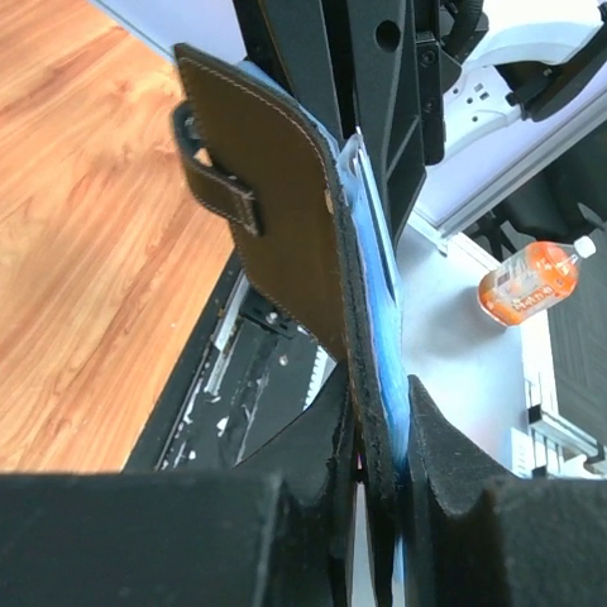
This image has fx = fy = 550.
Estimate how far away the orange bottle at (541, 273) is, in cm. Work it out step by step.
Physical size: about 20.9 cm
Edges: (482, 308), (594, 244)
Apparent size = sqrt((594 - 482)^2 + (308 - 244)^2) = 129 px
Depth = focal length * physical size / apparent size = 550 * 20.9 / 129 = 89.1 cm
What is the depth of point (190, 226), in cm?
61.6
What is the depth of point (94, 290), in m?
0.50
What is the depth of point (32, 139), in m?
0.54
